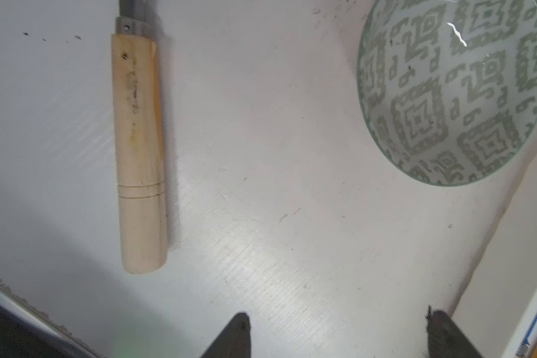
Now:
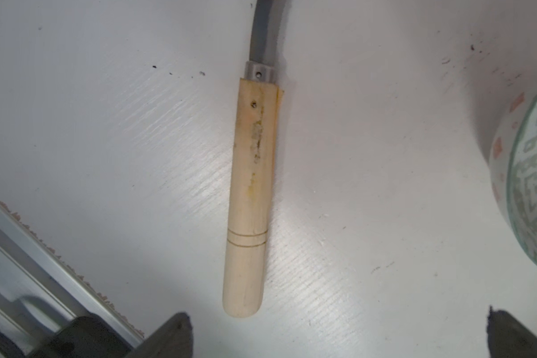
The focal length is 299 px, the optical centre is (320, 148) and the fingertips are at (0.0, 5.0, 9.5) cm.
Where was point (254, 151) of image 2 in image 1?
[131, 101]
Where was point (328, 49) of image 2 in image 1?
[201, 5]
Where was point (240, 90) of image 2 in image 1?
[113, 46]
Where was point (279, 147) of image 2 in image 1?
[167, 104]
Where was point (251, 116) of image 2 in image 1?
[123, 68]
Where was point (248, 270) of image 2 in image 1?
[141, 221]
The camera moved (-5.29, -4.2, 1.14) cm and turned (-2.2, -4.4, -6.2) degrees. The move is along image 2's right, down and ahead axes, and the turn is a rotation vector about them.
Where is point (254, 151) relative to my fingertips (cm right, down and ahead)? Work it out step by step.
In image 1: (131, 101)
Lens distortion: small
Without the rotation = (131, 101) rotated by (2.2, 4.4, 6.2) degrees = (167, 73)
Parallax in x = 167 - 254 = -87 px
Pixels from centre = 167 - 320 = -153 px
Depth = (focal length * move right - pixels from centre * move ahead) / parallax = (299 * (-5.29) - (-153) * 1.14) / (-87) = (-1581.71 - (-174.42)) / (-87) = -1407.29 / (-87) = 16.2 cm
Right of the camera = (x - centre x) * depth / focal length = (254 - 320) * 16.2 / 299 = -3.6 cm
Down from the camera = (y - centre y) * depth / focal length = (151 - 148) * 16.2 / 299 = 0.2 cm
From the fingertips = (right, down, depth) - fingertips = (-3.6, 0.2, 16.2) - (0.0, 5.0, 9.5) = (-3.6, -4.8, 6.7) cm
Between the fingers? no
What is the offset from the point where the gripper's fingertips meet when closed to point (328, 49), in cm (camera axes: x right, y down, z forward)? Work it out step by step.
In image 1: (201, 5)
Lens distortion: small
Without the rotation = (201, 5) rotated by (2.2, 4.4, 6.2) degrees = (241, -16)
Parallax in x = 241 - 328 = -87 px
Pixels from centre = 241 - 320 = -79 px
Depth = (focal length * move right - pixels from centre * move ahead) / parallax = (299 * (-5.29) - (-79) * 1.14) / (-87) = (-1581.71 - (-90.06)) / (-87) = -1491.65 / (-87) = 17.1 cm
Right of the camera ~ 0.5 cm
Down from the camera ~ -5.3 cm
From the fingertips = (right, down, depth) - fingertips = (0.5, -5.3, 17.1) - (0.0, 5.0, 9.5) = (0.5, -10.3, 7.6) cm
Between the fingers? no
